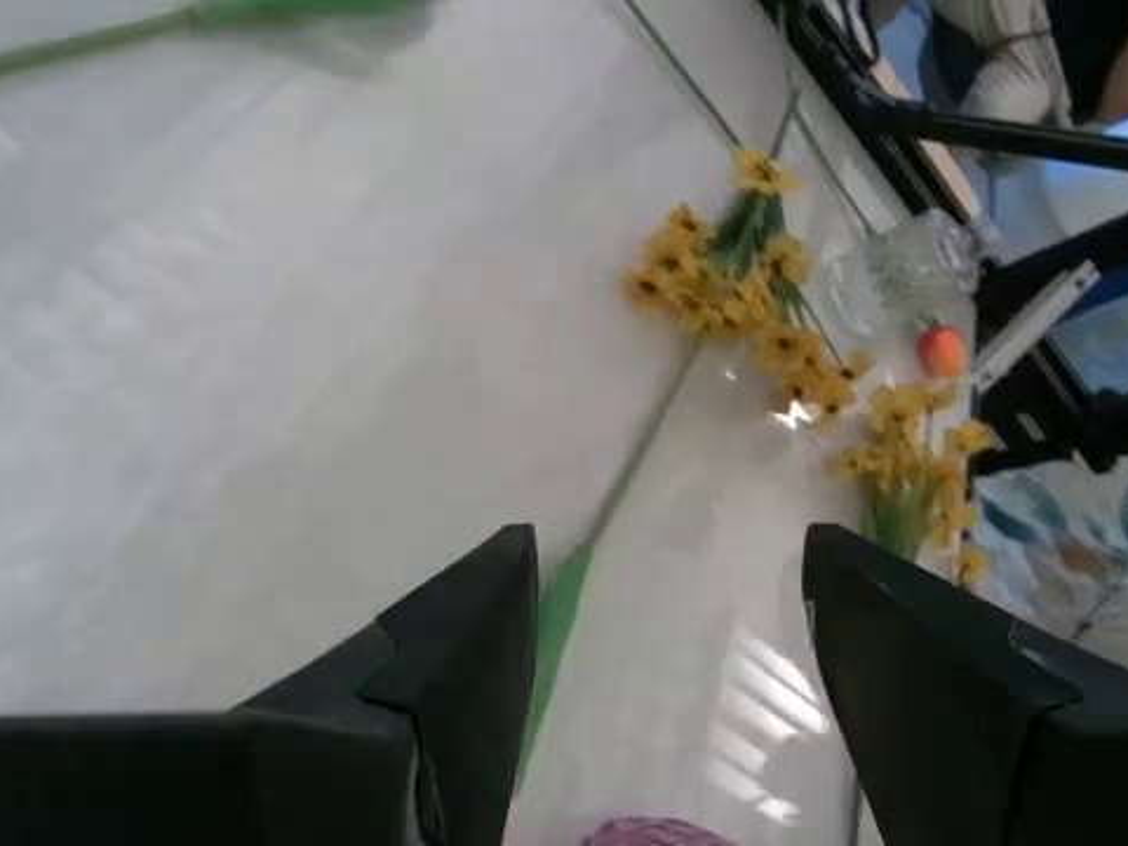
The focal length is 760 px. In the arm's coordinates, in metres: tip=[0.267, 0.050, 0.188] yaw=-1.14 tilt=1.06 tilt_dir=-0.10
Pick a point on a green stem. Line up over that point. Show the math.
Green stem: pixel (64, 50)
Where the gripper would land: (228, 712)
Offset right in the image ~ -0.105 m
Offset up in the image ~ 0.200 m
Image right, in the arm's axes = (cos(yaw), sin(yaw)) = (cos(-1.14), sin(-1.14)) = (0.418, -0.909)
Image up, in the arm's axes = (-sin(yaw), cos(yaw)) = (0.909, 0.418)
Move = offset right * image right + offset up * image up = -0.105 * (0.418, -0.909) + 0.200 * (0.909, 0.418) = (0.138, 0.179) m
Target = tip + move = (0.267, 0.050) + (0.138, 0.179) = (0.405, 0.229) m
Length of the move = sqrt(0.138**2 + 0.179**2) = 0.226 m
Lined up before the move (within 0.02 m)? 0.226 >= 0.02, so no
